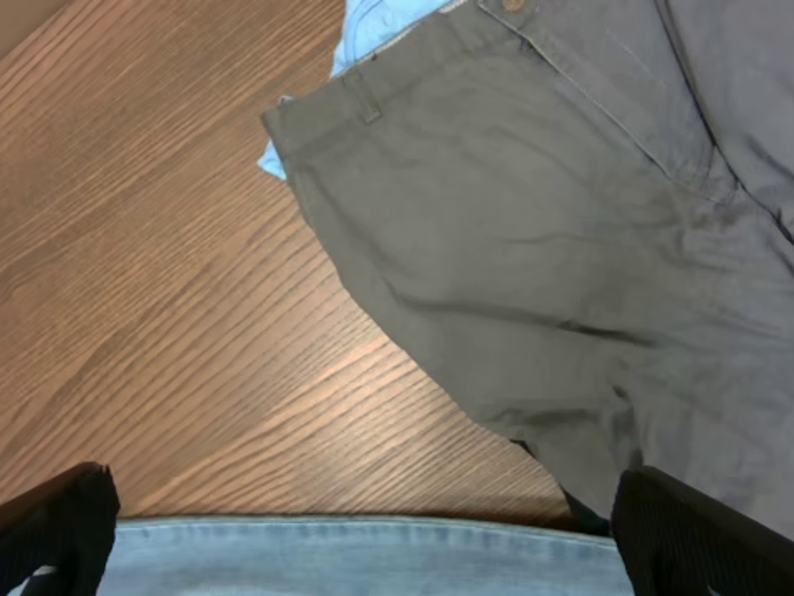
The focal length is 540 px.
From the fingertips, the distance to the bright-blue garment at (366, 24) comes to 14 in.
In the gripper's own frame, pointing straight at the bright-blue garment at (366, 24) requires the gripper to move up.
